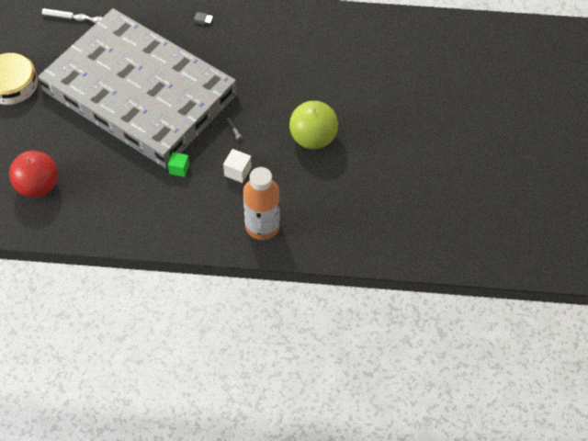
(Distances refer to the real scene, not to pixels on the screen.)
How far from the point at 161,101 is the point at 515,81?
579 mm

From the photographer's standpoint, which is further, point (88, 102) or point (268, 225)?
point (88, 102)

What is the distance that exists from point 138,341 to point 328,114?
3.118 ft

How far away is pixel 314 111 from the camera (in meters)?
1.554

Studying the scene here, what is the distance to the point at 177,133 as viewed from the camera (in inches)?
61.80

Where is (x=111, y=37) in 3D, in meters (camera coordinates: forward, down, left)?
(1.670, -0.300, 0.298)

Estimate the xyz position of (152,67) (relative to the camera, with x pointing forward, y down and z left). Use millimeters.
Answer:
(1638, -245, 228)

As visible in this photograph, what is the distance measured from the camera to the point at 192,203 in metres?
1.549

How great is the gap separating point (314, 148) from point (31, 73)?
472mm

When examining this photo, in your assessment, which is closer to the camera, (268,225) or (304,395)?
(268,225)

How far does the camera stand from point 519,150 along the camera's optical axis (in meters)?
1.605

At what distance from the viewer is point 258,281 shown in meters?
2.384

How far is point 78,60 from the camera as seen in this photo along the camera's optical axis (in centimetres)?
164.4

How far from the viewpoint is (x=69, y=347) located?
7.521 ft

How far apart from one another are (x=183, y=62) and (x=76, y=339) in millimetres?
898

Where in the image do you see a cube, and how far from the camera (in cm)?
[237,165], 154.8 cm

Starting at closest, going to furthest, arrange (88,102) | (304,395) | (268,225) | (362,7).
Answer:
(268,225)
(88,102)
(362,7)
(304,395)

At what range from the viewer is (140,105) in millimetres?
1598
